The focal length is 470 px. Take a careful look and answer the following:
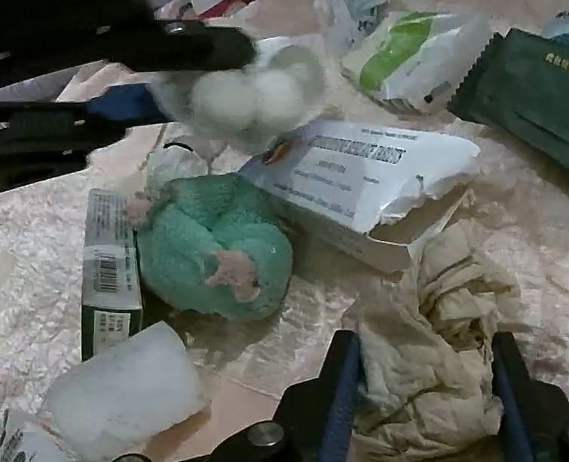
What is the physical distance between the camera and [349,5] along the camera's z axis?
238 millimetres

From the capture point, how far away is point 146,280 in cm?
20.3

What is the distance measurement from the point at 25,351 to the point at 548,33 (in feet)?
1.218

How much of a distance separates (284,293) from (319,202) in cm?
3.8

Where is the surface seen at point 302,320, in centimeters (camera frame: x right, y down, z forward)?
(0.6, 3.2, 16.6)

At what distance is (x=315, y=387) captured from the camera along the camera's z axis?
0.306 ft

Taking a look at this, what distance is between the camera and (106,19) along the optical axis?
12.4 centimetres

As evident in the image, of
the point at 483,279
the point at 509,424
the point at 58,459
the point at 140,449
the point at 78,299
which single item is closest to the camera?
the point at 509,424

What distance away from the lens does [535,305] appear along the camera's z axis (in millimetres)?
110

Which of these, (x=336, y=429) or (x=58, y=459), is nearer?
(x=336, y=429)

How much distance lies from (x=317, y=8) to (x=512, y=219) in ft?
0.592

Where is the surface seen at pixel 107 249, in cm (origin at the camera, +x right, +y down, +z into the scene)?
(-8.9, 0.9, 21.9)

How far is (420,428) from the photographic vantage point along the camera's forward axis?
9.1 cm

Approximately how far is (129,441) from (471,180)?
15.0 cm

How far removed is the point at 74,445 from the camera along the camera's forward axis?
14.6 cm

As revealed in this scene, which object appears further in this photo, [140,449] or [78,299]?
[78,299]

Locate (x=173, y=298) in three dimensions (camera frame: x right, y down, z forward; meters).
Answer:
(-0.047, 0.027, 0.189)

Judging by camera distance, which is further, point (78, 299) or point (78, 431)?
point (78, 299)

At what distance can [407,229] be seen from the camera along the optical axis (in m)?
0.145

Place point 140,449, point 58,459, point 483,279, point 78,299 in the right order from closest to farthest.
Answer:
point 483,279, point 58,459, point 140,449, point 78,299

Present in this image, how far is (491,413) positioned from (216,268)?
109 mm

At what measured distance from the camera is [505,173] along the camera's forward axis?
142 mm

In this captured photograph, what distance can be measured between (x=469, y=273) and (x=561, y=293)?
3.0 cm
